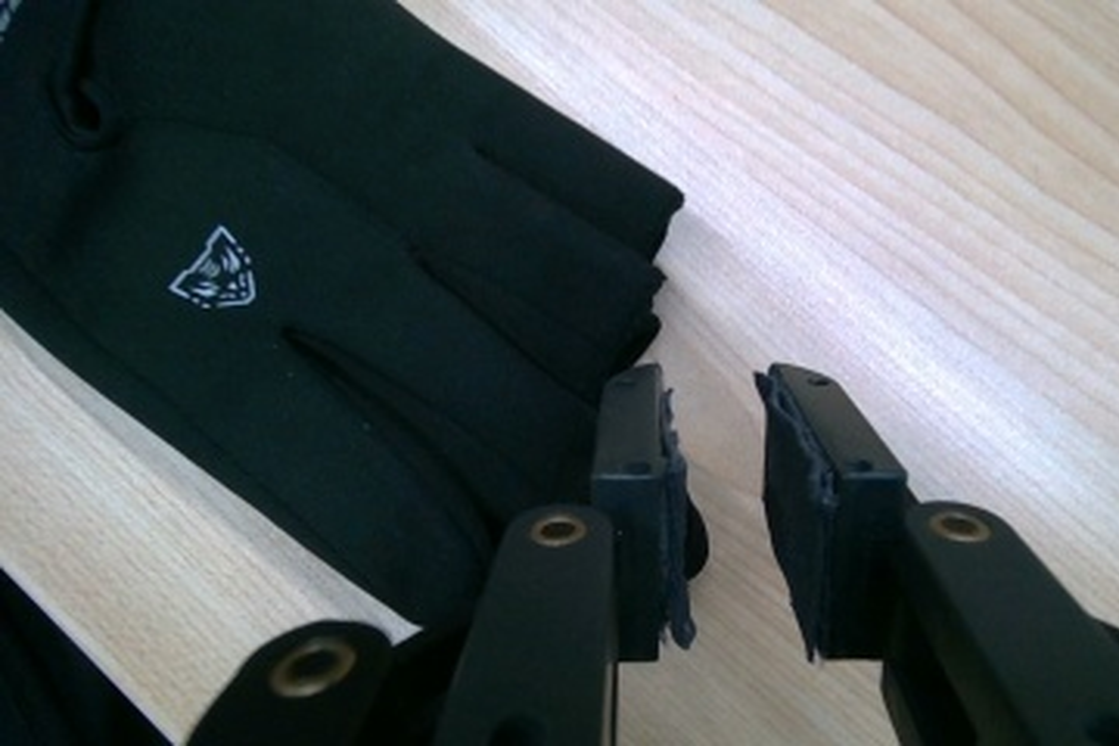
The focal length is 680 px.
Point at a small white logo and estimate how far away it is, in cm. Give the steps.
Position in the image: (216, 284)
Edge pixels: (200, 306), (244, 253)
Span in pixels = sqrt((244 - 200)**2 + (306 - 253)**2) = 69 px
Actual span ~ 1.3 cm
Depth = focal length * actual span / span in pixels = 680 * 1.3 / 69 = 12.8 cm
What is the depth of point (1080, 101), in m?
0.173
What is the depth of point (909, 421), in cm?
15.2
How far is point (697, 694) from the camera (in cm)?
13.7
